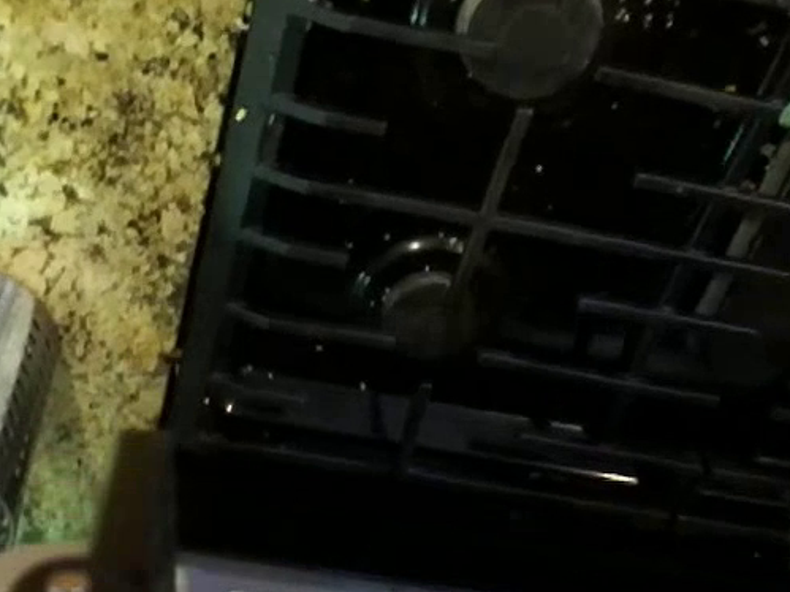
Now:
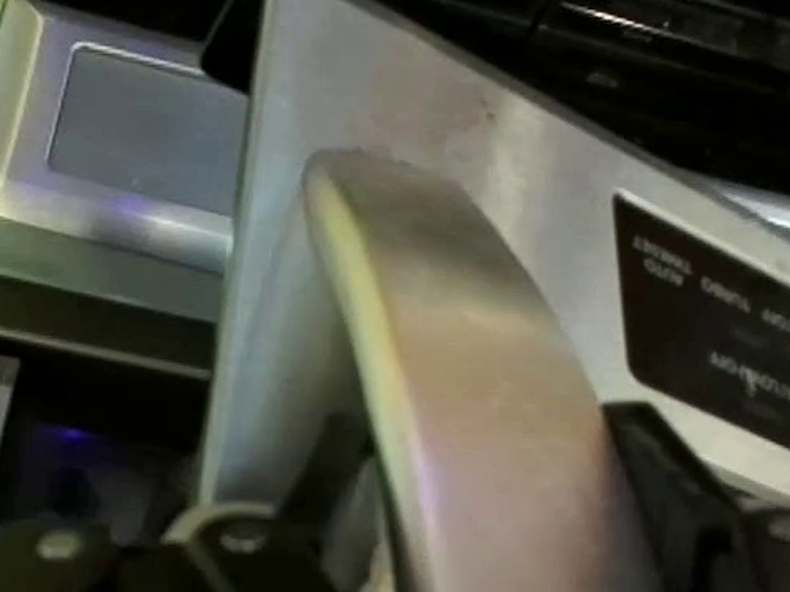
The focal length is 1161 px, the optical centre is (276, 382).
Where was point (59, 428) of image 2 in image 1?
out of view
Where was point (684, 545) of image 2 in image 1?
on the gripper
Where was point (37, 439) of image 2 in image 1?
out of view
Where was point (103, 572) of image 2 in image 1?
on the gripper
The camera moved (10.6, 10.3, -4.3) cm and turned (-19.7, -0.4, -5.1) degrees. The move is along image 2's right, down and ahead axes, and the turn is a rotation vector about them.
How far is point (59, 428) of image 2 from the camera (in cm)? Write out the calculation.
Same point in image 1: out of view, so can't triangulate
Estimated depth ≈ 39.3 cm
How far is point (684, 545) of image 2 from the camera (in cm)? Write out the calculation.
Same point in image 1: it moves with the camera, so can't triangulate
Estimated depth ≈ 14.2 cm
